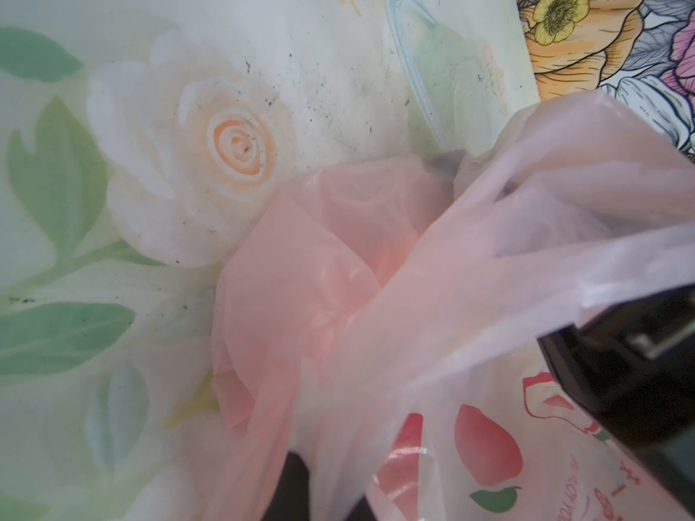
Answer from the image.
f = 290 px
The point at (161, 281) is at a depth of 11.1 centimetres.
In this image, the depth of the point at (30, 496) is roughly 8.4 centimetres.
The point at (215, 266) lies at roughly 12.5 centimetres from the camera.
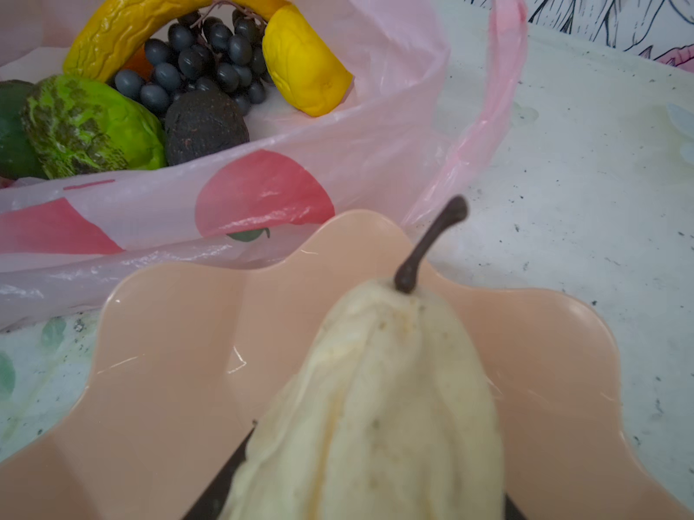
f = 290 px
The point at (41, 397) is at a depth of 15.7 centimetres.
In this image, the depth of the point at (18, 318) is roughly 17.0 centimetres.
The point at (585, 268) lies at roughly 19.8 centimetres from the camera.
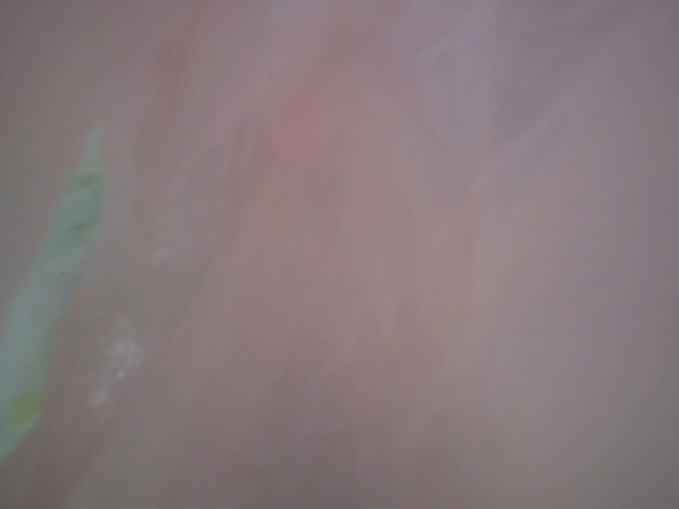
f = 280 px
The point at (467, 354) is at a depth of 11.6 centimetres.
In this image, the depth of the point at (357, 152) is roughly 9.6 centimetres.
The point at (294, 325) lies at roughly 9.0 centimetres from the camera.
